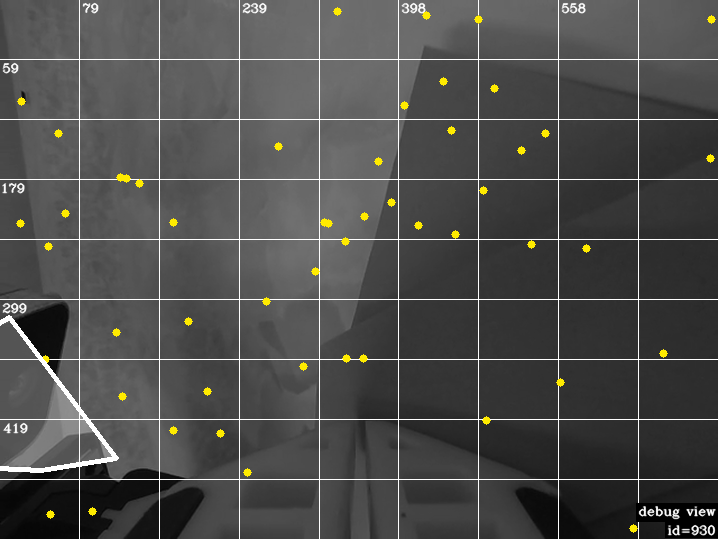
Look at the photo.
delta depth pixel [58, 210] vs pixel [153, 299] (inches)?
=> 6.0 inches
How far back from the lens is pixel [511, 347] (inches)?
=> 2.7 inches
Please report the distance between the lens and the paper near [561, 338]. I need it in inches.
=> 2.5 inches
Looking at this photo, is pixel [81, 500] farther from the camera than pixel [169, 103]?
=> No
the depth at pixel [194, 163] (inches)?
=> 6.0 inches
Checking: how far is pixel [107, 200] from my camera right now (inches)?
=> 9.6 inches
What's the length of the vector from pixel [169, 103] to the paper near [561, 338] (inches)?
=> 6.3 inches
